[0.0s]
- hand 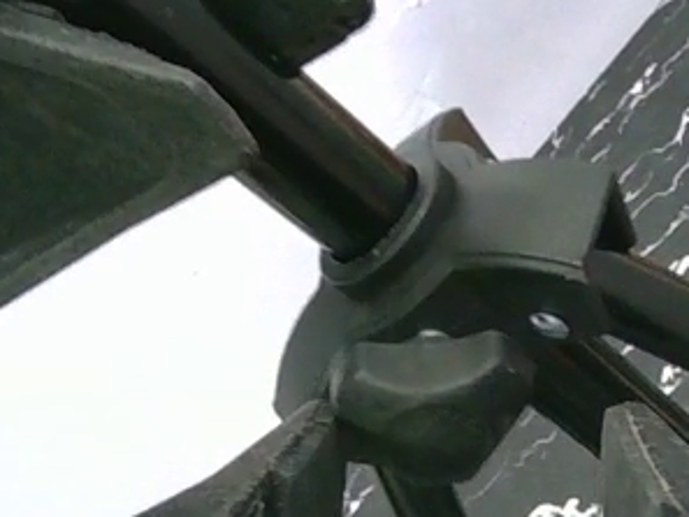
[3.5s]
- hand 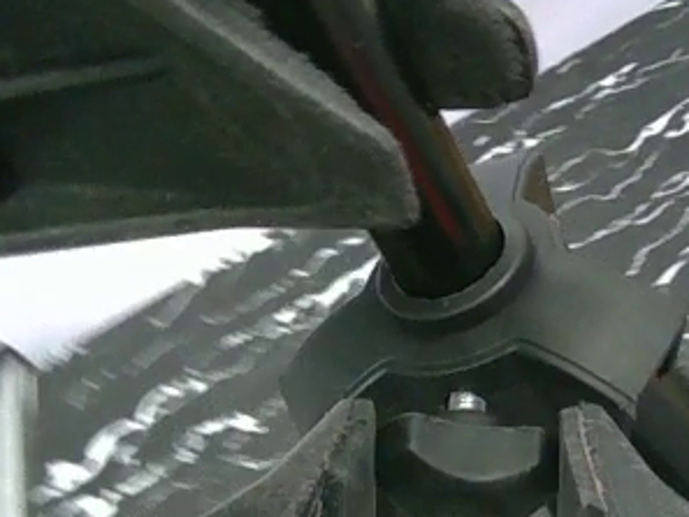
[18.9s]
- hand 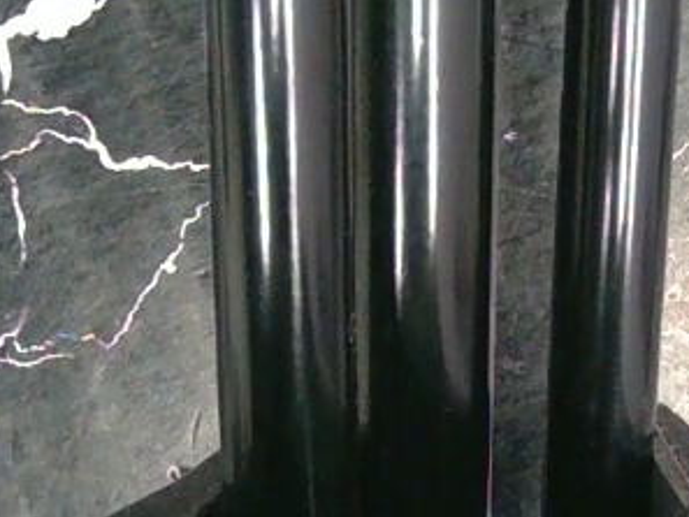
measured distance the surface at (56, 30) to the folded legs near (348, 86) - 10.8 cm
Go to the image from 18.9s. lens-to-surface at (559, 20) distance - 17.9 cm
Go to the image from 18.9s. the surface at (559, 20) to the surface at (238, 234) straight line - 10.0 cm
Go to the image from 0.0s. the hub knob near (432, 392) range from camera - 13.8 cm
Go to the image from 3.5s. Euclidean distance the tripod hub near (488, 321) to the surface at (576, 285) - 1.5 cm
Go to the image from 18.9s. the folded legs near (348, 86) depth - 10.7 cm
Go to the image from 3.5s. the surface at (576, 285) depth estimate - 15.3 cm
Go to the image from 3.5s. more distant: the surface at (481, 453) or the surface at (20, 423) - The surface at (20, 423)
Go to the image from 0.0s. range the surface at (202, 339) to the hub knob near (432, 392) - 60.0 cm
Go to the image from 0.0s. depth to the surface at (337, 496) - 15.4 cm
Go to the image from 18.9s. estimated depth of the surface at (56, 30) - 19.9 cm
